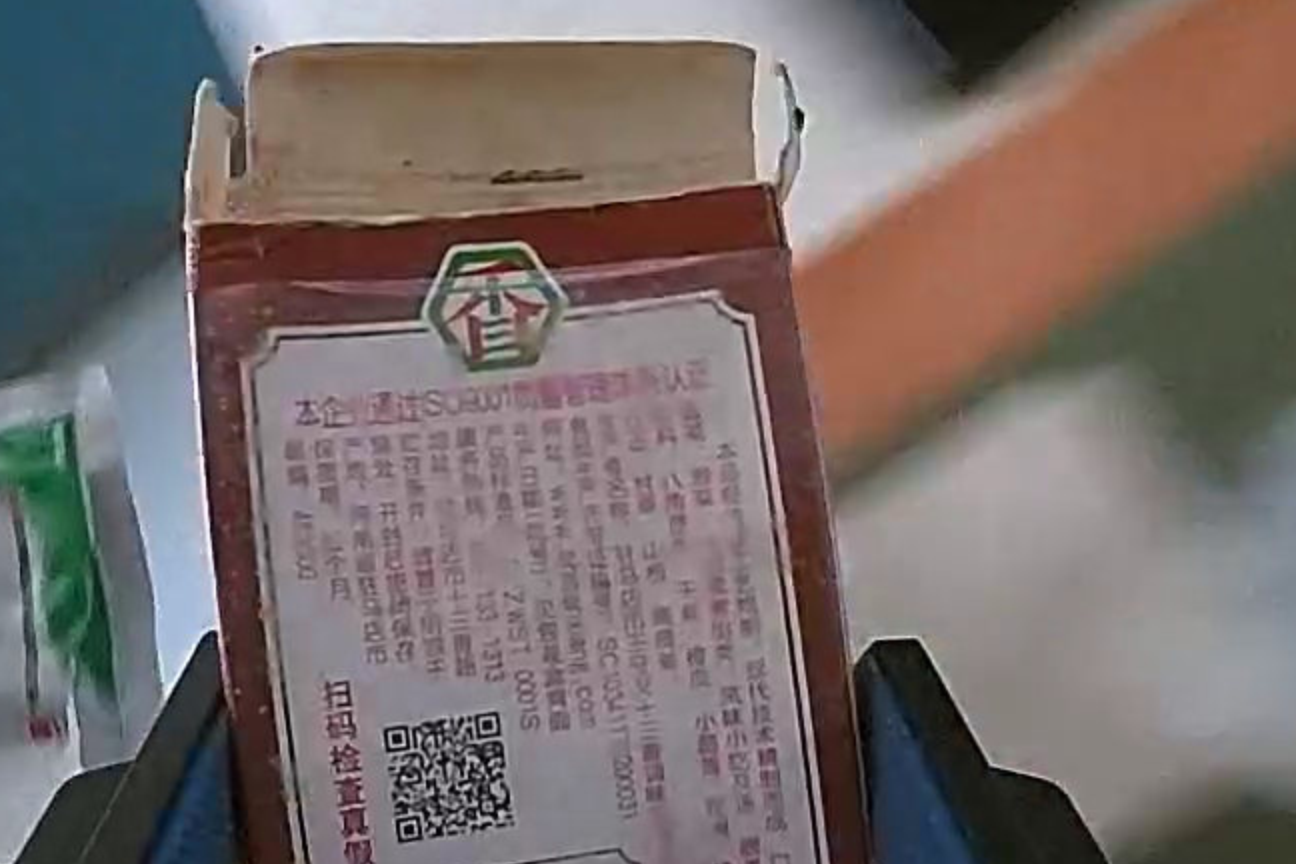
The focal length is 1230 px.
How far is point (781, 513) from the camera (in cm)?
10.7
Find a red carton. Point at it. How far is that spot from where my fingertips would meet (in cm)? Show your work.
Where the fingertips would meet: at (579, 679), depth ~ 12.9 cm
Red carton: at (551, 749), depth ~ 9.9 cm
Forward = object depth - fingertip depth = 9.9 - 12.9 = -3.0 cm
Right of the fingertips ~ -0.3 cm
Down from the fingertips ~ -0.3 cm
Total distance = sqrt(forward**2 + right**2 + down**2) = sqrt((-3.0)**2 + (-0.3)**2 + (-0.3)**2) = 3.0 cm
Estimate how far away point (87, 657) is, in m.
0.187
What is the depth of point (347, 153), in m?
0.110
